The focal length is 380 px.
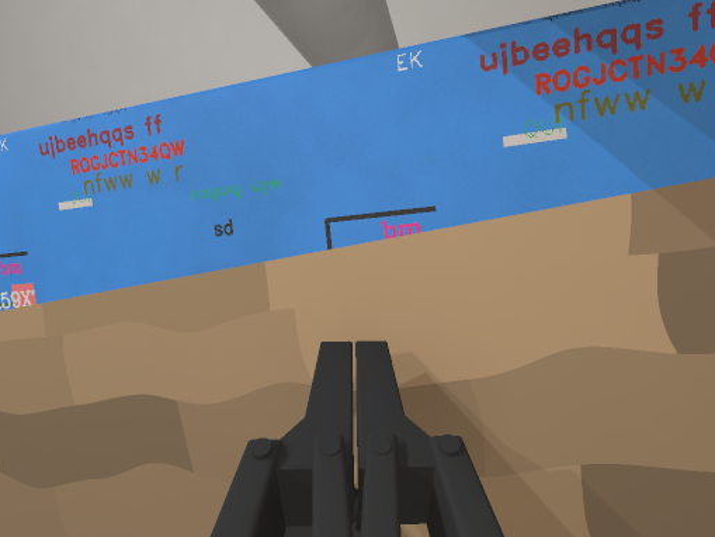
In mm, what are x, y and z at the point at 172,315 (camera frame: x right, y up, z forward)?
(-72, -18, 147)

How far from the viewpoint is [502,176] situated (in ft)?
0.372

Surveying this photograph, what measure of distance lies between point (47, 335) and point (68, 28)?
1.128 m

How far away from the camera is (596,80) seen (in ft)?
0.345

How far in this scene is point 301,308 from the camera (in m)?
0.133

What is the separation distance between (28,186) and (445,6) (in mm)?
787

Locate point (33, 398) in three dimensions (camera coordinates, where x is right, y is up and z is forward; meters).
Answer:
(-0.146, -0.059, 0.169)

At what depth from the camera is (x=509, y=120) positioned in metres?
0.111

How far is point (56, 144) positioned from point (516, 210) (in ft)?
0.576

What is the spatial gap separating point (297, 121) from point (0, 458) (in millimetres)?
211

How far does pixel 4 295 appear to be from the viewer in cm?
16.7

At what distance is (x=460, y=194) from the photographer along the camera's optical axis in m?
0.117

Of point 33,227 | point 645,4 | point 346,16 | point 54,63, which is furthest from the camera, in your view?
point 54,63

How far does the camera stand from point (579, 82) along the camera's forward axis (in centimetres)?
10.6

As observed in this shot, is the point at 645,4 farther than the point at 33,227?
No

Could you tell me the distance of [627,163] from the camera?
0.106 metres

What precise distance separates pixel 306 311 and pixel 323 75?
0.079m

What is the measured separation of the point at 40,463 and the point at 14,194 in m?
0.121

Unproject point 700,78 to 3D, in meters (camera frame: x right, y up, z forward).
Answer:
(0.090, 0.050, 0.100)

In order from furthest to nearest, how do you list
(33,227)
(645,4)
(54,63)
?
(54,63) > (33,227) > (645,4)

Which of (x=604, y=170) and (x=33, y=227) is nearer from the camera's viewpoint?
(x=604, y=170)

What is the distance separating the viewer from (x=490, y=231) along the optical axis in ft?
0.380

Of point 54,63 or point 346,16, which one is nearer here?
point 346,16
